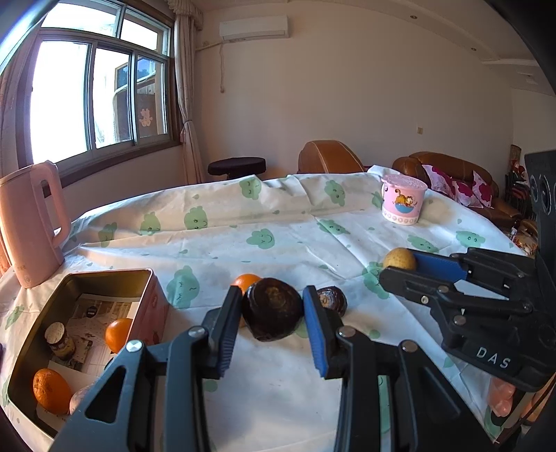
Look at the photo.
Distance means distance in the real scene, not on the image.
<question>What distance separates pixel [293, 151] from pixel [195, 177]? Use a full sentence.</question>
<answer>The Euclidean distance from pixel [293, 151] to pixel [195, 177] measures 1.15 meters.</answer>
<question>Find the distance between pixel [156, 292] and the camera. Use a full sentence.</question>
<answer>Pixel [156, 292] appears at a camera distance of 0.18 meters.</answer>
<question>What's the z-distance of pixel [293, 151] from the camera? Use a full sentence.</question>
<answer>From the viewpoint of this photo, pixel [293, 151] is 2.31 meters away.</answer>
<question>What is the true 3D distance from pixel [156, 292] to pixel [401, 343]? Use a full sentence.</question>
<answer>The distance separating pixel [156, 292] and pixel [401, 343] is roughly 0.20 meters.</answer>
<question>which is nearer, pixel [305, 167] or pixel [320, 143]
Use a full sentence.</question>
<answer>Looking at pixel [305, 167] and pixel [320, 143], the camera sits closer to pixel [320, 143].</answer>
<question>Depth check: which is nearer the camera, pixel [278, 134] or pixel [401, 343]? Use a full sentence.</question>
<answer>Looking at pixel [278, 134] and pixel [401, 343], what sits nearer the lens is pixel [401, 343].</answer>
